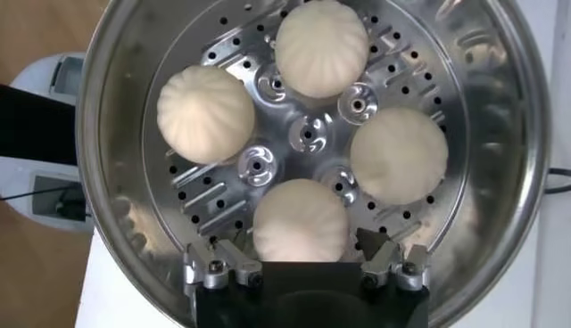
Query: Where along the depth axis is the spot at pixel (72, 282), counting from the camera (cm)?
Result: Approximately 107.7 centimeters.
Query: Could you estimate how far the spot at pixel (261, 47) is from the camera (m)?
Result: Approximately 0.261 meters.
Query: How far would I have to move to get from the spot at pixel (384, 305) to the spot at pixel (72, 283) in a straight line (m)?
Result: Approximately 1.323 meters.
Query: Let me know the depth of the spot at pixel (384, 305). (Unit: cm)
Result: Approximately 13.4 centimeters.
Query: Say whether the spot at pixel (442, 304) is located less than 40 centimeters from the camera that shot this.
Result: Yes.
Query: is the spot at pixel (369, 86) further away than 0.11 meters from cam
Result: Yes.
